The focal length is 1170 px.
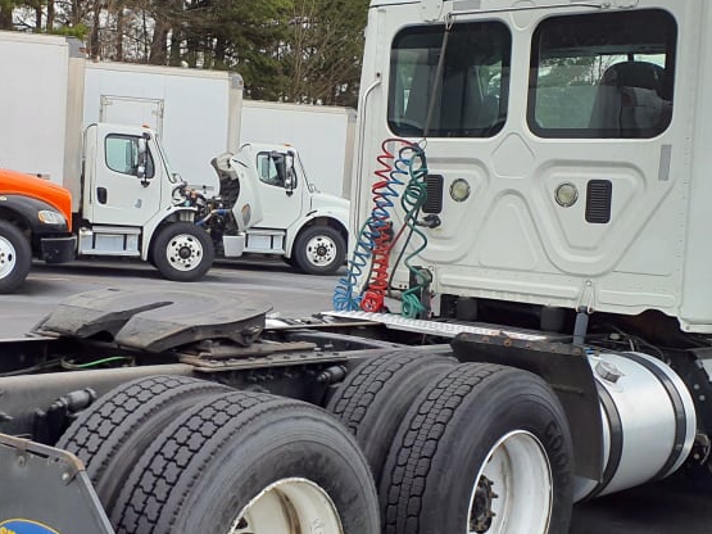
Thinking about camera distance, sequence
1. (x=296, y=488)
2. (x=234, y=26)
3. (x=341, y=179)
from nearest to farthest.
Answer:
(x=296, y=488) < (x=341, y=179) < (x=234, y=26)

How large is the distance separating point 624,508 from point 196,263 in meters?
12.4

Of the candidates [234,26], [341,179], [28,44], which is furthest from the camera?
[234,26]

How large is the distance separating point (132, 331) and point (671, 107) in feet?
8.86

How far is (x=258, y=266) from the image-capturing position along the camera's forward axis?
22.0 meters

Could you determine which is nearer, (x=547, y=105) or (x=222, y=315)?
(x=222, y=315)

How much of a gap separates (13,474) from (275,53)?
32891 millimetres

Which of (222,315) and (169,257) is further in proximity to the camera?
(169,257)

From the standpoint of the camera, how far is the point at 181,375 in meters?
3.62

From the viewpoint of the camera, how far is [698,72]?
525cm

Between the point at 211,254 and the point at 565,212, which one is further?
the point at 211,254

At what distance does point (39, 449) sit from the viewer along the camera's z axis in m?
2.71

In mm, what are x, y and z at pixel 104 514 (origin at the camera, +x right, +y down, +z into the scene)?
(-580, 570, 2669)

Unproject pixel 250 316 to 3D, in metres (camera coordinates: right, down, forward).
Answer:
(-0.38, 0.18, 4.16)

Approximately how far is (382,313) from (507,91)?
1.23 metres

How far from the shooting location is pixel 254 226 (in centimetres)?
2024

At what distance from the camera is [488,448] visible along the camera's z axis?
3.90 metres

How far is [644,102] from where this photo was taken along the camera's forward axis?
5400 mm

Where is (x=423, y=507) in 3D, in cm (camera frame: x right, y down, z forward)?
(21, 75, 370)

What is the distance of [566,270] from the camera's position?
5565mm

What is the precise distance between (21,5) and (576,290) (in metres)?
23.8

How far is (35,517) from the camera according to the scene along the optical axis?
2.71m

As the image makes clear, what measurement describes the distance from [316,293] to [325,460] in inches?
551
